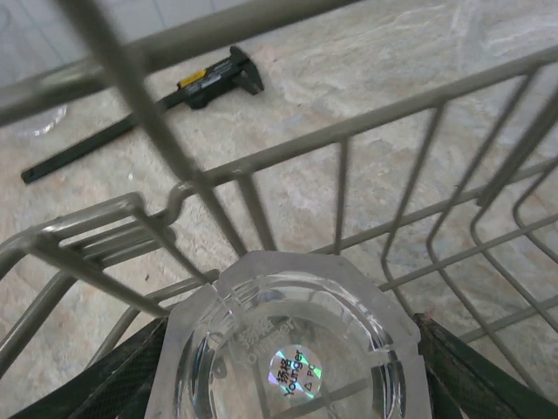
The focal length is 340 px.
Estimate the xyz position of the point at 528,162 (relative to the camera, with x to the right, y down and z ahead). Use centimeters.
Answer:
(19.3, -3.7, 26.4)

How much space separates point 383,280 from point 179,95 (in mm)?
246

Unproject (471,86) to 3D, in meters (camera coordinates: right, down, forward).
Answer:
(0.053, -0.034, 0.094)

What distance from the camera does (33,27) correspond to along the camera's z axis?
380 mm

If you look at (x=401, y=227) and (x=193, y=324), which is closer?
(x=193, y=324)

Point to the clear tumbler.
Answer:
[288, 340]

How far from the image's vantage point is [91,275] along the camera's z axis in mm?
104

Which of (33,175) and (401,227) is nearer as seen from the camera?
(401,227)

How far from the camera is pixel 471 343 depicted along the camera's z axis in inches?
7.99

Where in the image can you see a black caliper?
(211,83)

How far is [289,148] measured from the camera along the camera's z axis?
0.091m

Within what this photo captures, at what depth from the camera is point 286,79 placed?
340mm

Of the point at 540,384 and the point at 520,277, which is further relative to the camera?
the point at 520,277

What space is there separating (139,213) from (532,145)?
141mm

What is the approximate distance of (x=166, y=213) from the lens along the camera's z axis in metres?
0.097

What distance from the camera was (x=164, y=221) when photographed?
99 millimetres

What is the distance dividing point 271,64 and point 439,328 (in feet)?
1.087

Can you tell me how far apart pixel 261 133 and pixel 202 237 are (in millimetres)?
109

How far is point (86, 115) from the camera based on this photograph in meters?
0.343
